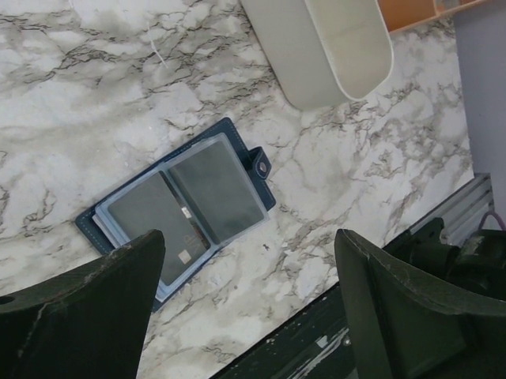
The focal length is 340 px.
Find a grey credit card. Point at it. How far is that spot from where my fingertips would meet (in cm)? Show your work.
Where the fingertips would meet: at (250, 237), depth ≈ 14.9 cm
Grey credit card: at (146, 209), depth ≈ 27.7 cm
Ahead = object depth - fingertip depth = 27.7 - 14.9 = 12.8 cm
Right of the fingertips ≈ -9.1 cm
Down from the fingertips ≈ -0.6 cm
Distance = sqrt(ahead^2 + right^2 + down^2) = sqrt(12.8^2 + (-9.1)^2 + (-0.6)^2) = 15.7 cm
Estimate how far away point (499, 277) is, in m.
0.405
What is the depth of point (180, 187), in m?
0.294
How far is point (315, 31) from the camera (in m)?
0.298
